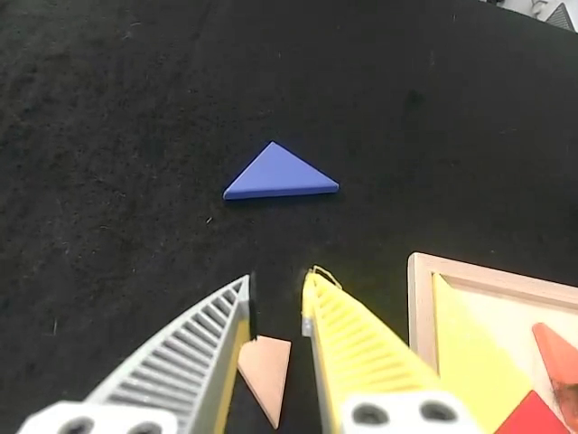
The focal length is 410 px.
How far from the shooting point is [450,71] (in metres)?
0.329

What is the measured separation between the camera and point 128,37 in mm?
279

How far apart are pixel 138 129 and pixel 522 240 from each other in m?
0.243

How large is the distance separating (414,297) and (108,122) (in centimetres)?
19.9

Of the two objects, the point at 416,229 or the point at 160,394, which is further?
the point at 416,229

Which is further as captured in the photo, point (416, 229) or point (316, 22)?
point (316, 22)

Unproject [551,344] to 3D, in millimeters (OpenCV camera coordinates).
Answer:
(141, 67, 219)

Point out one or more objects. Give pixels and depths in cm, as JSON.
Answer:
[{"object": "blue triangle", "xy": [281, 174], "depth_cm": 23.3}, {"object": "tan triangle", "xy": [266, 366], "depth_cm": 17.8}]

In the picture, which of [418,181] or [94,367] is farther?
[418,181]

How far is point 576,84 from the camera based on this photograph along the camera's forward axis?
14.01 inches

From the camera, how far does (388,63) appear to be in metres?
0.320

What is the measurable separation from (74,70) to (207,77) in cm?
8.1

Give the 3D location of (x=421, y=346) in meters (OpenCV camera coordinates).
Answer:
(0.065, 0.063, 0.202)

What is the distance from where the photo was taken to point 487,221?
0.843 feet

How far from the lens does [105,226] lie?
0.207 m

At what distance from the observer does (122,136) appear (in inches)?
9.32

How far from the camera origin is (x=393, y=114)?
0.954 feet

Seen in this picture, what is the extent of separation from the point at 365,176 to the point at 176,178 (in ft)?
0.376
